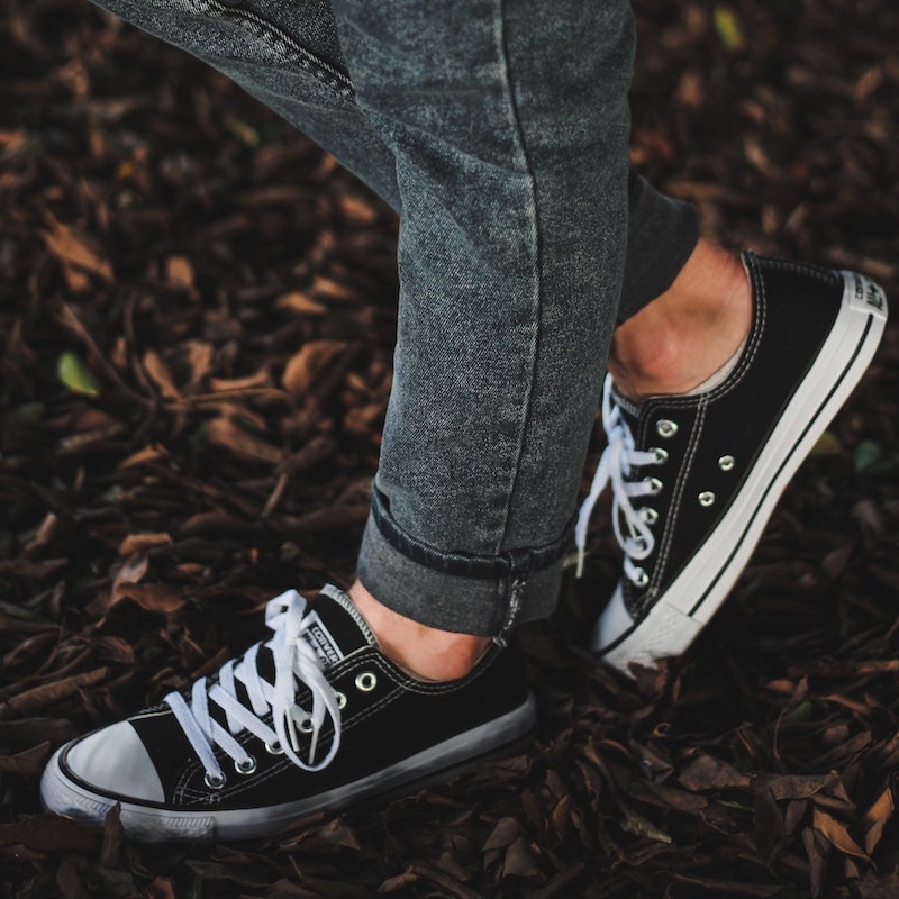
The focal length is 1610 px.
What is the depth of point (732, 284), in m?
0.924
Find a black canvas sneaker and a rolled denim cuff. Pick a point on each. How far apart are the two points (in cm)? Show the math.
Black canvas sneaker: pixel (290, 732), depth: about 87.7 cm
Rolled denim cuff: pixel (456, 581), depth: about 81.9 cm
Gap across the image: about 12.5 cm
Depth gap = 87.7 - 81.9 = 5.8 cm
Total distance = sqrt(gap across the image^2 + depth gap^2) = sqrt(12.5^2 + 5.8^2) = 13.8 cm
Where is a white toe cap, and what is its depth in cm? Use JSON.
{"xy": [116, 764], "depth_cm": 87.7}
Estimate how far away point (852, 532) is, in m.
1.060
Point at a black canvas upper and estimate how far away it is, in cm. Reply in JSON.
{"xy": [727, 417], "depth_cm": 93.5}
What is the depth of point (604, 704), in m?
0.978
